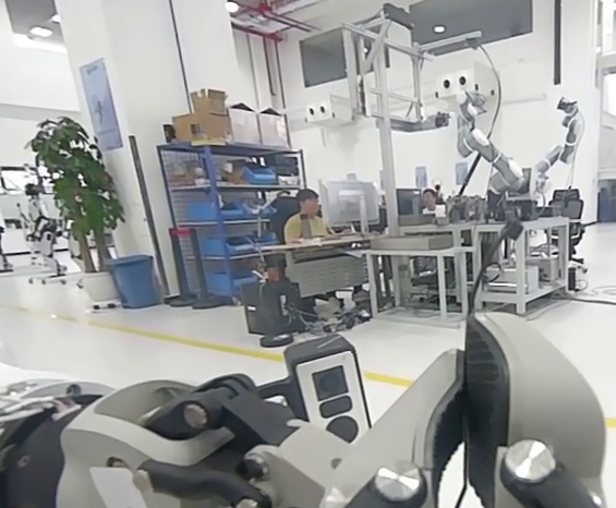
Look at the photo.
The range from the camera to pixel x=367, y=26 is 4.32 metres.
The range from the camera to pixel x=423, y=217 is 4.14 metres.
The range from the camera to pixel x=139, y=133 is 4.78 metres.
The range from the camera to pixel x=402, y=263 is 4.18 metres.
The range from the camera to pixel x=267, y=34 is 7.96 metres.
The range from the camera to pixel x=7, y=209 is 7.46 metres.
Pixel x=246, y=355 is at a depth of 3.59 metres.
